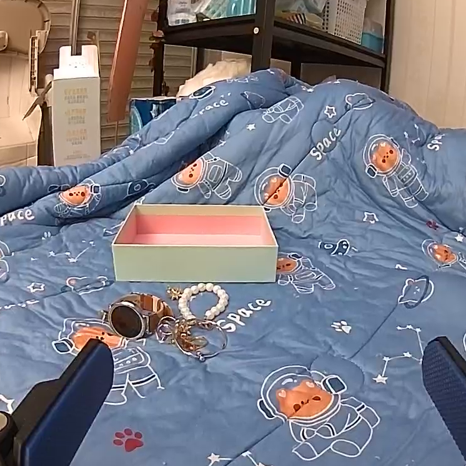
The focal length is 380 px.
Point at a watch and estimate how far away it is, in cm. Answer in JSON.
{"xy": [135, 315], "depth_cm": 34.2}
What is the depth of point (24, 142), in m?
1.21
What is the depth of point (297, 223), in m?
0.62
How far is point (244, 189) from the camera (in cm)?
62.7
